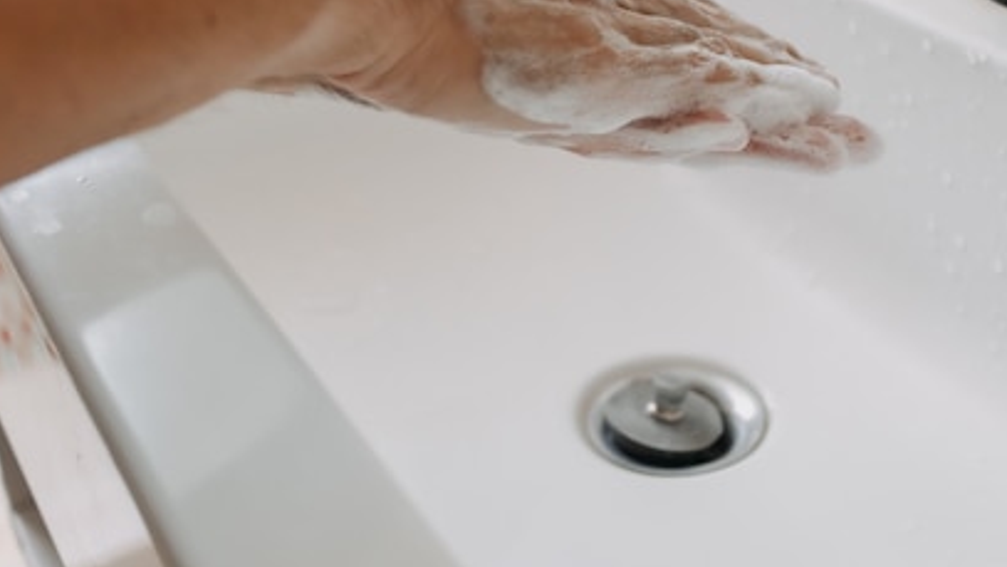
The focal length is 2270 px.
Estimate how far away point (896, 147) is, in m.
0.900
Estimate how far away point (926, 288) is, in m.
0.902
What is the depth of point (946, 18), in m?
0.866
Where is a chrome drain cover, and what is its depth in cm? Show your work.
Pixel: (674, 419)
Endpoints: (587, 417), (765, 422)
Span in the image = √((765 − 587)² + (422 − 417)²) = 178 px
Actual span ≈ 6.9 cm
Distance = focal length × actual span / span in the image = 2270 × 6.9 / 178 = 88.0 cm
